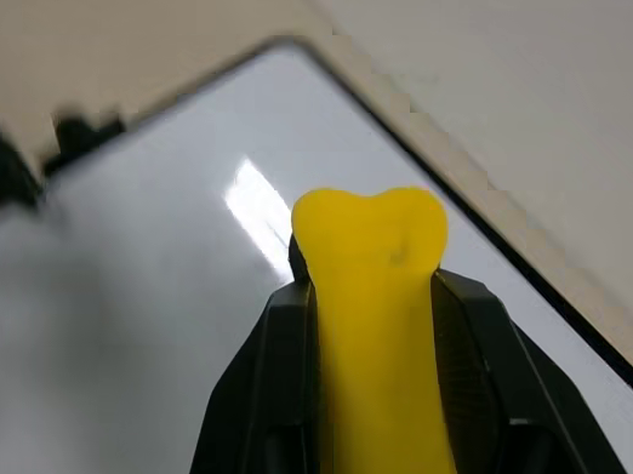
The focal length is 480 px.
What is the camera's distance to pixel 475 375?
67mm

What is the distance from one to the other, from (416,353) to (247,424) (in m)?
0.040

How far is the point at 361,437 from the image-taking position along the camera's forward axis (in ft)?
0.278

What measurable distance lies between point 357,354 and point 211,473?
0.038 m

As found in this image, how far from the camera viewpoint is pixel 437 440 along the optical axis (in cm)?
8.4

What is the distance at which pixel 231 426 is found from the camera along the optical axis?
0.204ft

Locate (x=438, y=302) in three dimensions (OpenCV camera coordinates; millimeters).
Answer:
(23, 12, 89)

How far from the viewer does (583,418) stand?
61 mm

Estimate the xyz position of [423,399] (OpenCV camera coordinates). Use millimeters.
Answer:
(20, 30, 86)

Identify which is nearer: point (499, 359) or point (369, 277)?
point (499, 359)

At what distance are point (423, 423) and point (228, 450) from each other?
4.0 centimetres

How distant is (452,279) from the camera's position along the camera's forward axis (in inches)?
3.62

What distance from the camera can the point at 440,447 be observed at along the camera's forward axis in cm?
8.3

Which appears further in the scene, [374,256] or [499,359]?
[374,256]

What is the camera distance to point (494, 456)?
0.208 ft

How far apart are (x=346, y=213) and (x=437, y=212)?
2.1 cm

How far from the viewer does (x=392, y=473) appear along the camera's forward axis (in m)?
0.082

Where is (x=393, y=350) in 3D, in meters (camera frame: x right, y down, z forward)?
(0.015, 0.021, 0.089)

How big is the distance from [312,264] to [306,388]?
0.036 meters
